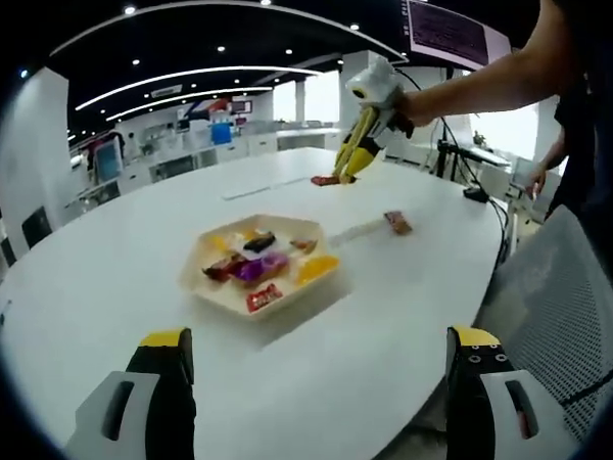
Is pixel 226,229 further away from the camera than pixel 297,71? nope
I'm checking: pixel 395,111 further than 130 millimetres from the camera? yep
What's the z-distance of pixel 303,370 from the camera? approx. 165 millimetres
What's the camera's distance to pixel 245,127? approx. 3729 millimetres
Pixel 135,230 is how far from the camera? approx. 425 millimetres
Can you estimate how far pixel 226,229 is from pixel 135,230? approx. 318 millimetres
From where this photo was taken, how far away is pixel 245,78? approx. 5321 millimetres
